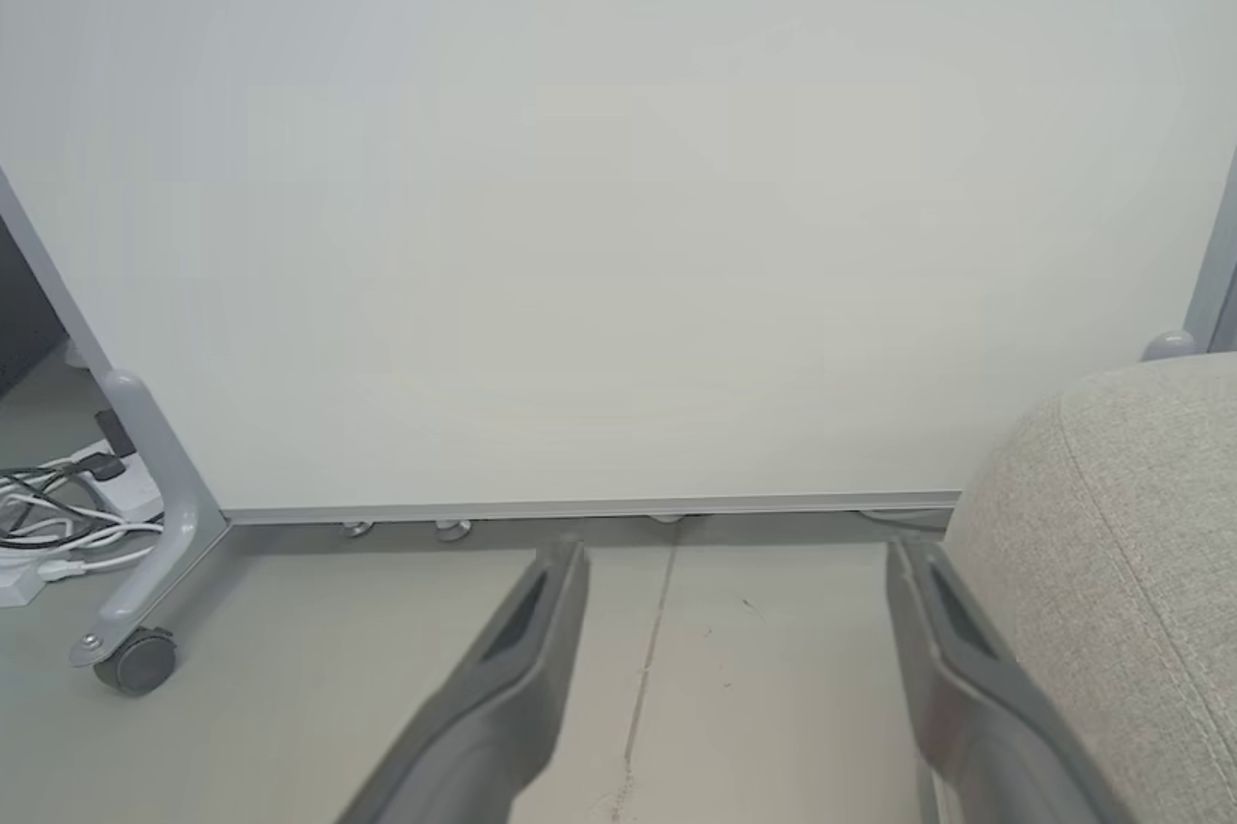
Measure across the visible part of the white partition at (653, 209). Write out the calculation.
Real span ≈ 95.3 cm
Opposite edges: (26, 209), (1216, 209)
Span in the image = 1216 - 26 = 1190 px
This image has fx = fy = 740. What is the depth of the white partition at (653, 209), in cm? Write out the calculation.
Depth = focal length * real span / span in the image = 740 * 95.3 / 1190 = 59.3 cm
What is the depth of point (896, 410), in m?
0.676
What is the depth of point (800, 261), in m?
0.596
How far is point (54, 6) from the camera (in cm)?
49.6
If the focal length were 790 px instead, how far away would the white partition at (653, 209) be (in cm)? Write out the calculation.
Depth = focal length * real span / span in the image = 790 * 95.3 / 1190 = 63.3 cm
